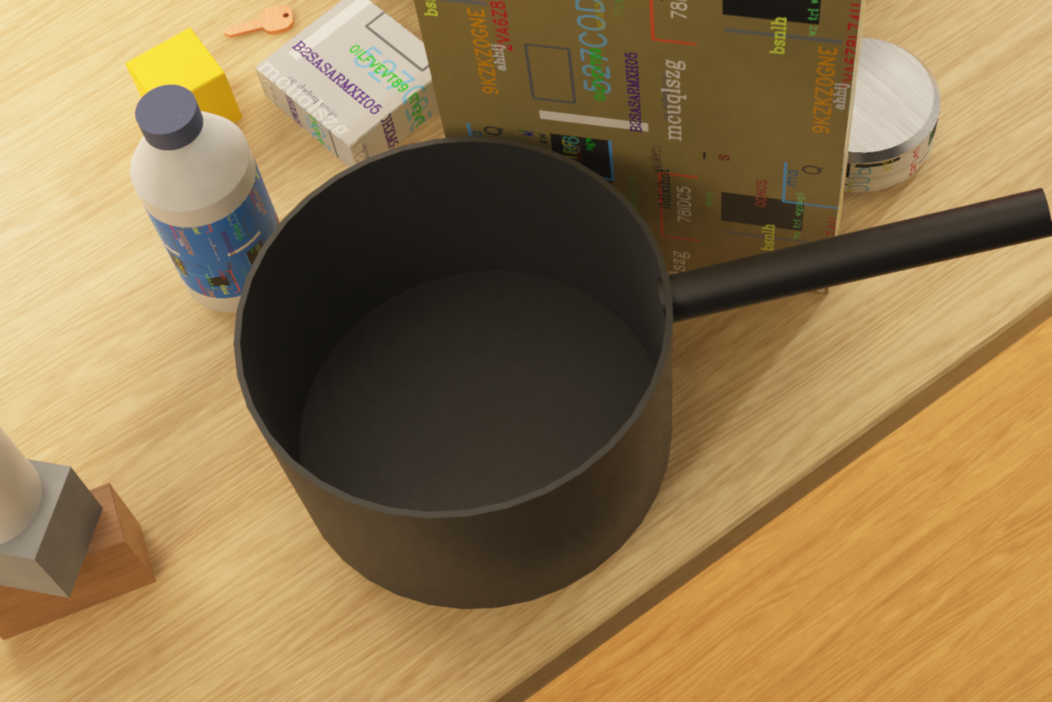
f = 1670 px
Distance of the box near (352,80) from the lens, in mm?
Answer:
About 938 mm
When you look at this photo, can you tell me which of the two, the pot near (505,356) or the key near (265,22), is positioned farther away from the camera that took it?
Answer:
The key
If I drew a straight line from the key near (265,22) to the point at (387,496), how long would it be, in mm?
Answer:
About 328 mm
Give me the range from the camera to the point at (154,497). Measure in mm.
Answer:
About 851 mm
